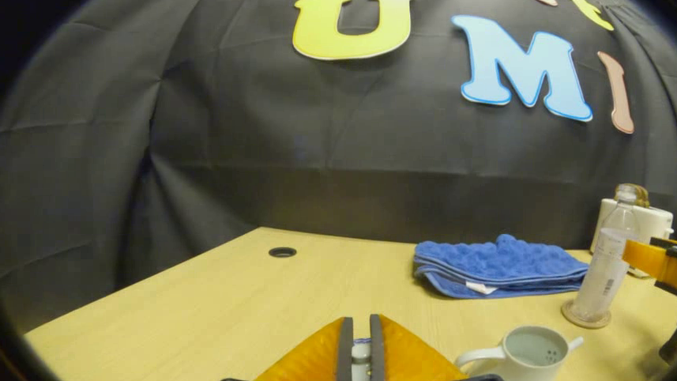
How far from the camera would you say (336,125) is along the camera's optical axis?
0.554m

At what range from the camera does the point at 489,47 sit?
0.452 metres

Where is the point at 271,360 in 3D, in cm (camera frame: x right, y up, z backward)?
(-6.8, -17.8, -18.2)

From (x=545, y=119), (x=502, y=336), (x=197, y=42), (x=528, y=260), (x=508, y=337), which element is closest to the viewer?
(x=508, y=337)

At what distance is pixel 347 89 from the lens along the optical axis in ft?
1.770

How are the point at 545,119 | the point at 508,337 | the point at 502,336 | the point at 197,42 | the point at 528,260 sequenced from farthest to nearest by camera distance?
the point at 197,42 > the point at 545,119 > the point at 528,260 > the point at 502,336 > the point at 508,337

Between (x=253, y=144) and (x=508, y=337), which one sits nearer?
(x=508, y=337)

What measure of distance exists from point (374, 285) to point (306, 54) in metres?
0.596

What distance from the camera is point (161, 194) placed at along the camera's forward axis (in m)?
0.622

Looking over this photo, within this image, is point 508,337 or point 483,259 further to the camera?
point 483,259

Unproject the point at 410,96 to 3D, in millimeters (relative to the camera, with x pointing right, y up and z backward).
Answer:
(155, 240, -515)

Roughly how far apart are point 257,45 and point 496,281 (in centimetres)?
80.4

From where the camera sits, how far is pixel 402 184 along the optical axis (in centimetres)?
54.1

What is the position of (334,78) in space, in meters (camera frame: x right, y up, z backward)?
(-0.014, 0.298, -0.541)

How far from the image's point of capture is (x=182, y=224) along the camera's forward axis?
2.099 feet

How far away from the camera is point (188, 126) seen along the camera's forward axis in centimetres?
59.3

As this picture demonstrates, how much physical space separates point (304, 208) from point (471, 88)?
51.5 centimetres

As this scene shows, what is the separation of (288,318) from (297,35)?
69.5cm

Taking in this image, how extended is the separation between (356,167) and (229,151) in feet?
1.080

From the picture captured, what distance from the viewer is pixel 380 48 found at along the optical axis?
1.657 ft

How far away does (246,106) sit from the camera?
578 mm

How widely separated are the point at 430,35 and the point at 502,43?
19.3 centimetres

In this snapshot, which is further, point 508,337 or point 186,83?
point 186,83
